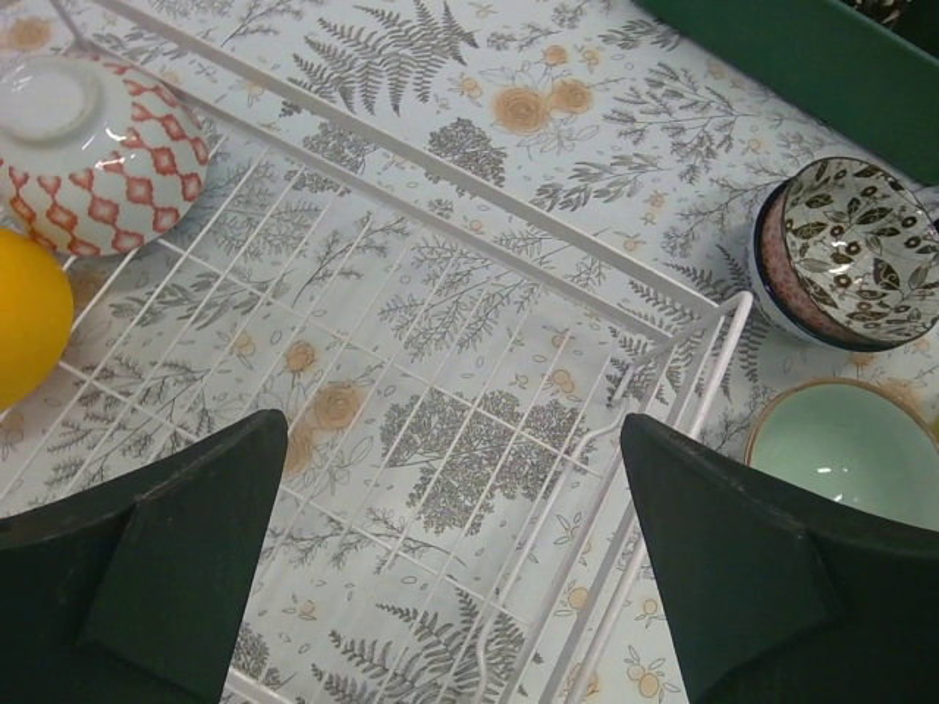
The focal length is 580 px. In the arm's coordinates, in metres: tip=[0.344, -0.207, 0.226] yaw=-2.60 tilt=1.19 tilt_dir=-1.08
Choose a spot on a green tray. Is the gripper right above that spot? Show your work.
Green tray: at (826, 57)
Spot straight below the gripper: (419, 491)
Error right in the image ≈ 0.268 m
Error up in the image ≈ 0.287 m
Image right, in the arm's axes = (cos(yaw), sin(yaw)) = (cos(-2.60), sin(-2.60)) = (-0.857, -0.516)
Image up, in the arm's axes = (-sin(yaw), cos(yaw)) = (0.516, -0.857)
Move = error right × image right + error up × image up = 0.268 × (-0.857, -0.516) + 0.287 × (0.516, -0.857) = (-0.082, -0.384) m
New position = tip + move = (0.344, -0.207) + (-0.082, -0.384) = (0.262, -0.591) m
Distance to move = √((-0.082)² + (-0.384)²) = 0.393 m
Lined up (within 0.02 m)? 0.393 ≥ 0.02, so no
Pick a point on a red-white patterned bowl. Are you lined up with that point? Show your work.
Red-white patterned bowl: at (103, 150)
Spot straight below the gripper: (419, 491)
Error right in the image ≈ -0.165 m
Error up in the image ≈ 0.156 m
Image right, in the arm's axes = (cos(yaw), sin(yaw)) = (cos(-2.60), sin(-2.60)) = (-0.857, -0.516)
Image up, in the arm's axes = (-sin(yaw), cos(yaw)) = (0.516, -0.857)
Move = error right × image right + error up × image up = -0.165 × (-0.857, -0.516) + 0.156 × (0.516, -0.857) = (0.222, -0.049) m
New position = tip + move = (0.344, -0.207) + (0.222, -0.049) = (0.566, -0.256) m
Distance to move = √(0.222² + (-0.049)²) = 0.227 m
Lined up (within 0.02 m)? 0.227 ≥ 0.02, so no
